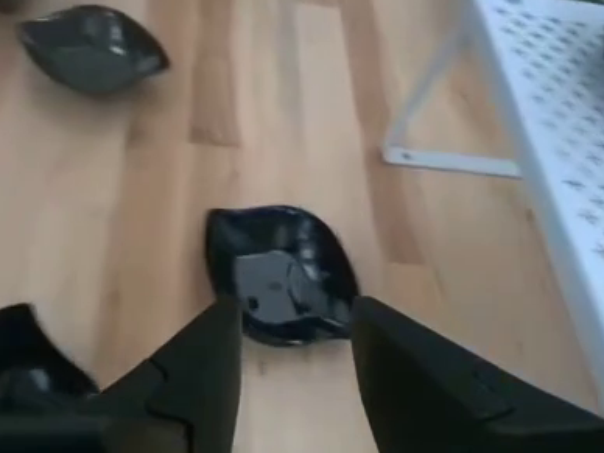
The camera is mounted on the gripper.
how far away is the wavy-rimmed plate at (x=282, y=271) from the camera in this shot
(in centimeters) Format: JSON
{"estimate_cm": 29.4}

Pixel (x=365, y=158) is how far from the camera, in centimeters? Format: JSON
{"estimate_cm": 39.0}

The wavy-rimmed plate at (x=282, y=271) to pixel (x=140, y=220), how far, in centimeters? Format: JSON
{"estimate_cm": 9.6}

